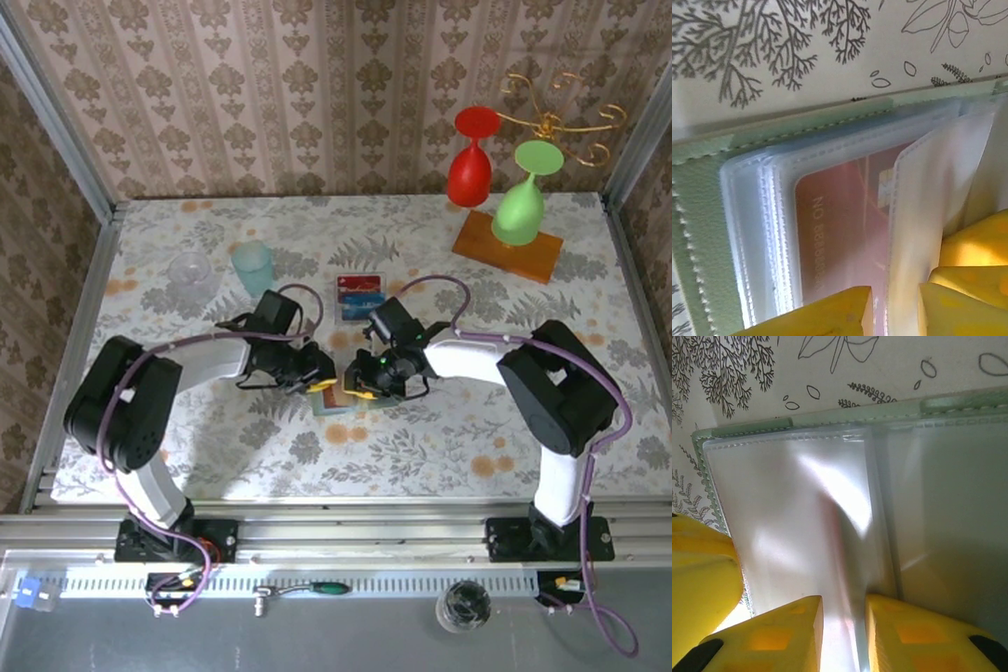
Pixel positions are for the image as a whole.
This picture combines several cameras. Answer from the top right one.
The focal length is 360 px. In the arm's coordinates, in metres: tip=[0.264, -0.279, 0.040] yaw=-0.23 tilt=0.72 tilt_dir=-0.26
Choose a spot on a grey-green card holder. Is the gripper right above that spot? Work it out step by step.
Grey-green card holder: pixel (682, 226)
Spot straight below the gripper: (856, 268)
Offset right in the image ~ -0.038 m
Offset up in the image ~ 0.029 m
Image right, in the arm's axes = (cos(yaw), sin(yaw)) = (cos(-0.23), sin(-0.23)) = (0.974, -0.228)
Image up, in the arm's axes = (-sin(yaw), cos(yaw)) = (0.228, 0.974)
Move = offset right * image right + offset up * image up = -0.038 * (0.974, -0.228) + 0.029 * (0.228, 0.974) = (-0.030, 0.037) m
Target = tip + move = (0.264, -0.279) + (-0.030, 0.037) = (0.234, -0.242) m
Length of the move = sqrt((-0.030)**2 + 0.037**2) = 0.048 m
Lined up (within 0.02 m)? 0.048 >= 0.02, so no
